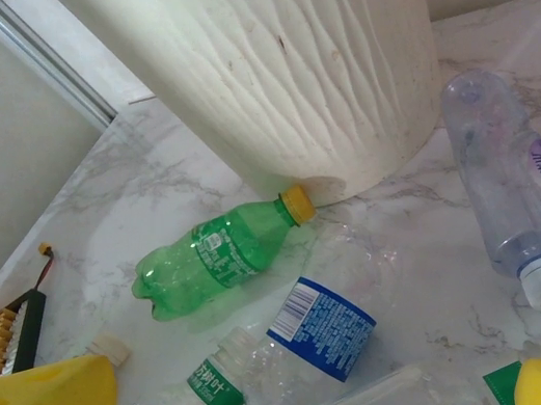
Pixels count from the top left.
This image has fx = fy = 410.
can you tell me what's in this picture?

several plastic bottles are lying on a marbled surface around a large, pale, ridged container.

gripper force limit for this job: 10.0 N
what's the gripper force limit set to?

10.0 N

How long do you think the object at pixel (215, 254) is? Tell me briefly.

158mm.

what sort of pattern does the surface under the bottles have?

grey and white marbling

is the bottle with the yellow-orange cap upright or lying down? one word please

lying

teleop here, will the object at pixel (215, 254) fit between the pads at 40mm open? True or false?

False

